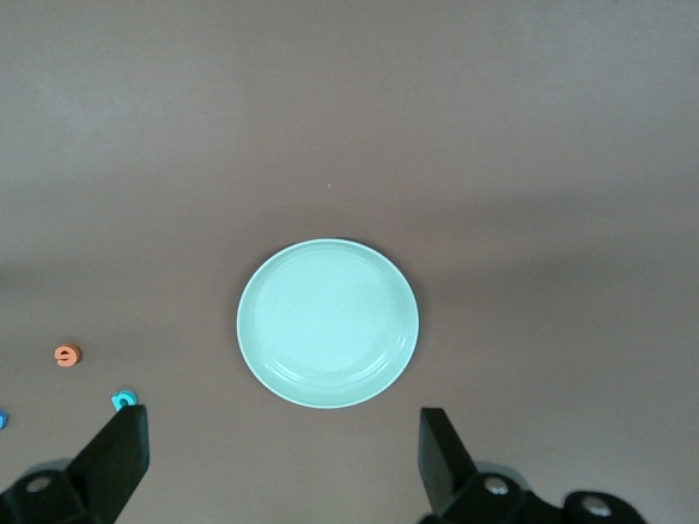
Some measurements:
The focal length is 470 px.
how far left-right is the blue plate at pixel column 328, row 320 relative to the hand
Tell me briefly. Answer: Maybe 2.5 cm to the right.
How far is the blue plate beyond where the jaws currently end, along the gripper axis? Tell me briefly. Answer: Estimated 35.6 cm.
